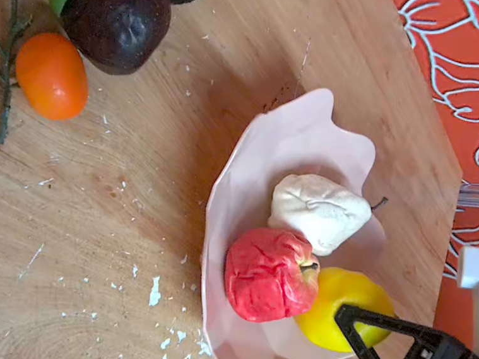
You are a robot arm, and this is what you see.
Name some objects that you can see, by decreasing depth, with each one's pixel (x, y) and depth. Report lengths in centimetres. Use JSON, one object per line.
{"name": "red apple", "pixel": [271, 274], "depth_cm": 31.2}
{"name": "orange tomato", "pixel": [51, 73], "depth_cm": 21.4}

